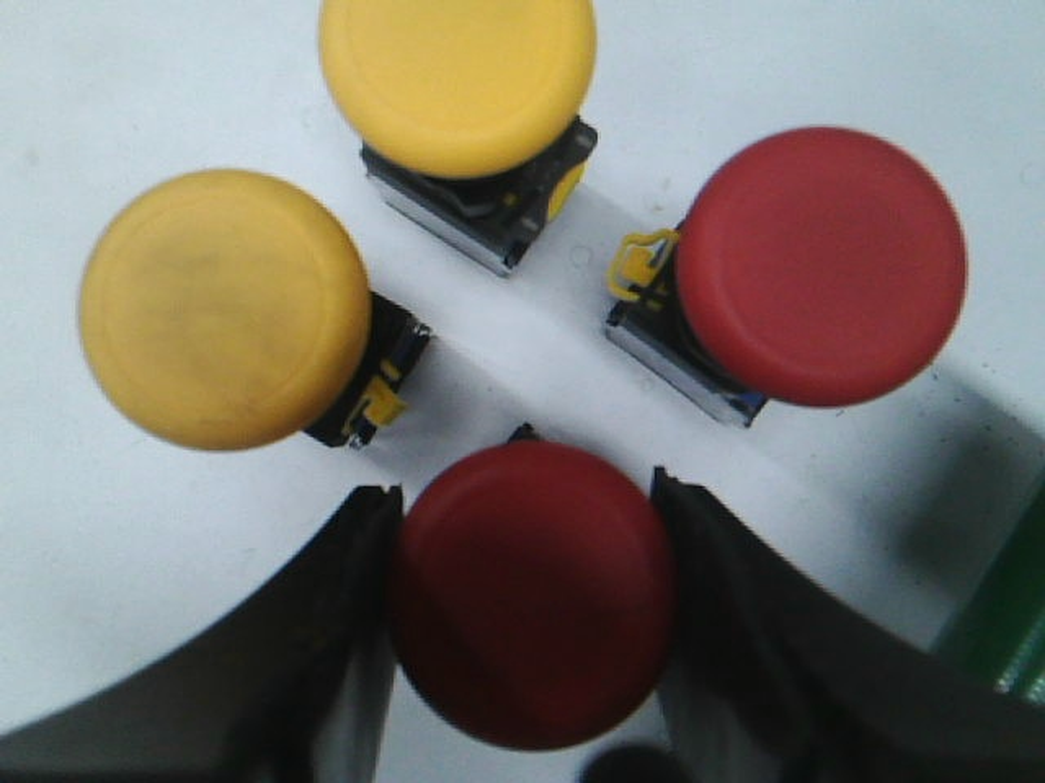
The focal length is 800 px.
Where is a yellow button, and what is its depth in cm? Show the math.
Position in the image: (226, 292)
Endpoints: (80, 309), (369, 309)
Size in the image = 369 - 80 = 289 px
Real size ≈ 3.8 cm
Distance from the camera = focal length · real size / size in the image = 800 · 3.8 / 289 = 10.5 cm
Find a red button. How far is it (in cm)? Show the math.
Position in the image: (822, 248)
Endpoints: (678, 266), (965, 266)
Size in the image = 965 - 678 = 287 px
Real size ≈ 3.8 cm
Distance from the camera = focal length · real size / size in the image = 800 · 3.8 / 287 = 10.6 cm
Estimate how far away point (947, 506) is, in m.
0.18
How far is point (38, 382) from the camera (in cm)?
18.0
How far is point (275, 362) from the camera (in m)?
0.10
